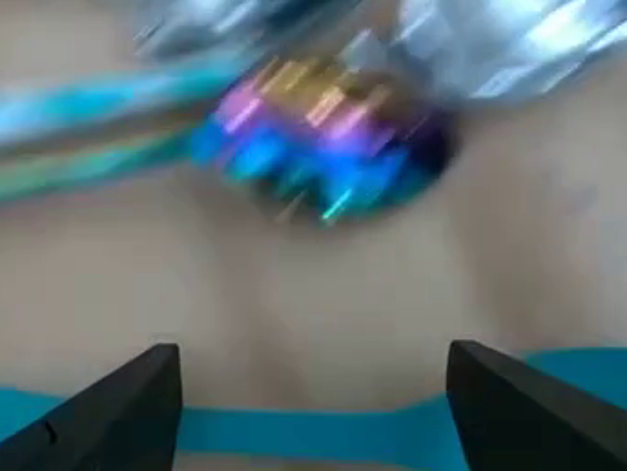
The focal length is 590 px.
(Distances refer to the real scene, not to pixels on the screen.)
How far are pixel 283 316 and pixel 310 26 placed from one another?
63mm

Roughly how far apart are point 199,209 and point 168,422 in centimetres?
4.3

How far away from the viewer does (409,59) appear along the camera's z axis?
0.432 feet

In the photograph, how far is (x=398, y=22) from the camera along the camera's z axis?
0.134m

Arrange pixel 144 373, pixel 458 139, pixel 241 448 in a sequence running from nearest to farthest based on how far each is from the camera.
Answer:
pixel 144 373 → pixel 241 448 → pixel 458 139

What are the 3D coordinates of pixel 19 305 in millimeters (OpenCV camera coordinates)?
(-57, 14, 108)

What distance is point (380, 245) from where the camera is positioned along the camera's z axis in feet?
0.401

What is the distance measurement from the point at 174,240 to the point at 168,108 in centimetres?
2.8

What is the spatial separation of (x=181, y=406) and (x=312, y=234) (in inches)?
1.66

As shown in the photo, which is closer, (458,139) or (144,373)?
(144,373)

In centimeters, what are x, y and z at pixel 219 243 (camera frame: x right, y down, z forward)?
(-1.9, 0.2, 11.7)

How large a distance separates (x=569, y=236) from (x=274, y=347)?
66mm

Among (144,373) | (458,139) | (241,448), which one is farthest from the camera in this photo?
(458,139)

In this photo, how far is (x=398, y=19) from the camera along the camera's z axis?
0.134 meters

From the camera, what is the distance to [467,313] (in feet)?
0.400

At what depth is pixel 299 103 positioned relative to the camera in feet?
0.391

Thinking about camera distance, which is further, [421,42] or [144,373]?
[421,42]

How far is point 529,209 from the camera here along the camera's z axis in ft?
0.423

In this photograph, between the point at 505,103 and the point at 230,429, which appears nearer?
the point at 230,429

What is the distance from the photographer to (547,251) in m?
0.127

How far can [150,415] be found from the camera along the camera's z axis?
0.273 ft

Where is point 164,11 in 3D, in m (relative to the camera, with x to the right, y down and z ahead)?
(-0.032, -0.047, 0.124)

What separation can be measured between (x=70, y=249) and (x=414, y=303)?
6.9cm
